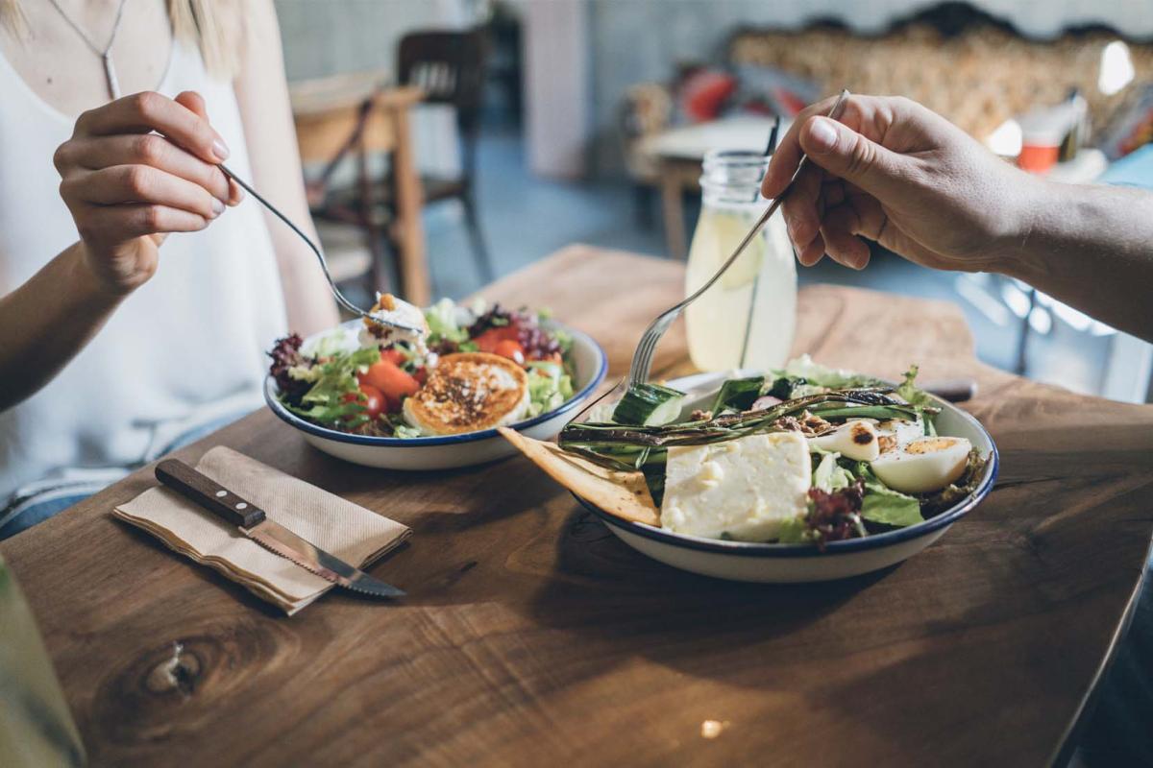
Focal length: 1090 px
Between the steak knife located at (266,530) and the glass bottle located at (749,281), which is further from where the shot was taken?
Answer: glass bottle
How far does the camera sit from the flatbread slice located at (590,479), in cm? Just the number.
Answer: 56.7
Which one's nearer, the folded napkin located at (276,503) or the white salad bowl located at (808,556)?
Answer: white salad bowl
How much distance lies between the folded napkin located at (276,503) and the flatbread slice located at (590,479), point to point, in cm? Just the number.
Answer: 18.3
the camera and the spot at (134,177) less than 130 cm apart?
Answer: Yep
